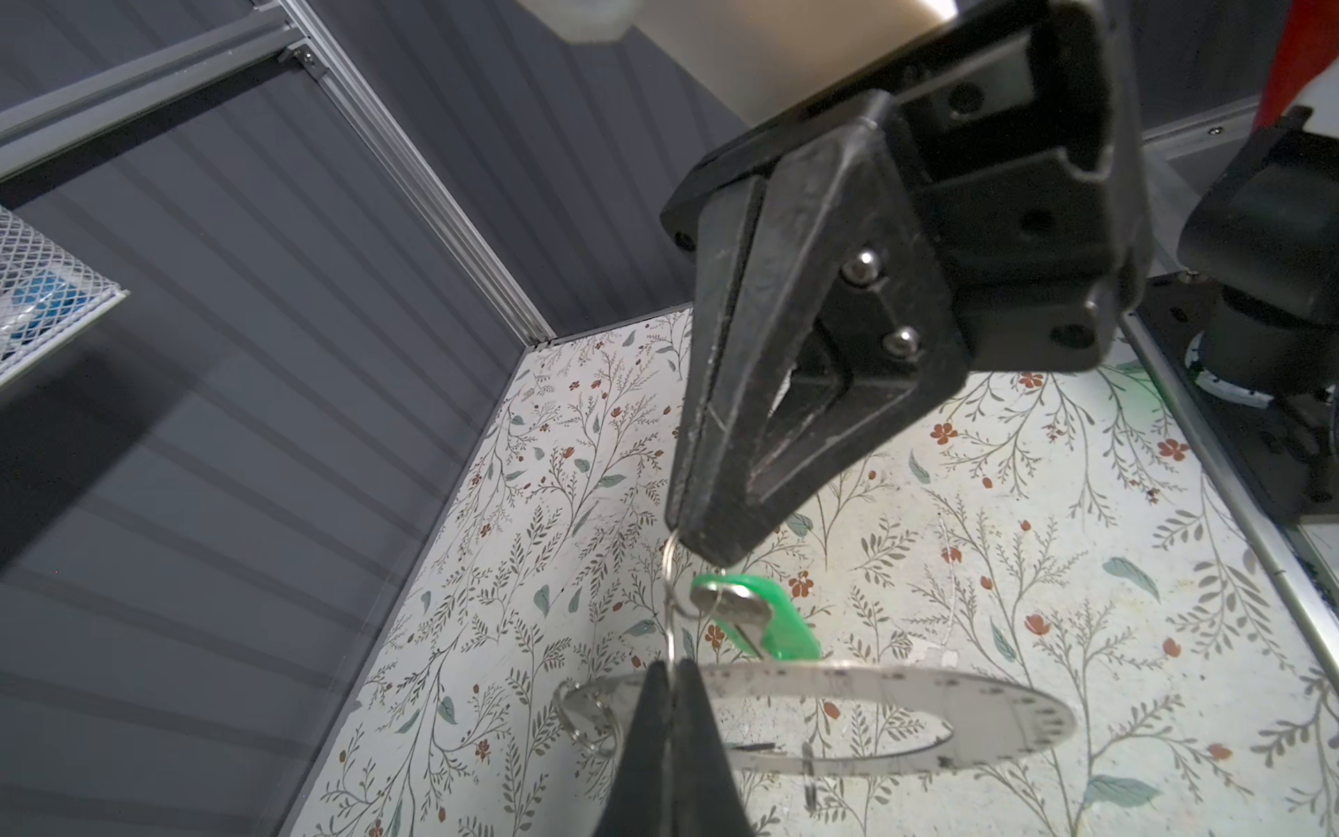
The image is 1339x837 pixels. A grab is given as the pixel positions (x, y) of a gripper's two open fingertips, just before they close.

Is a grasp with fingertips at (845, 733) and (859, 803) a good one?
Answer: Yes

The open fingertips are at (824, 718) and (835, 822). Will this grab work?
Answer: Yes

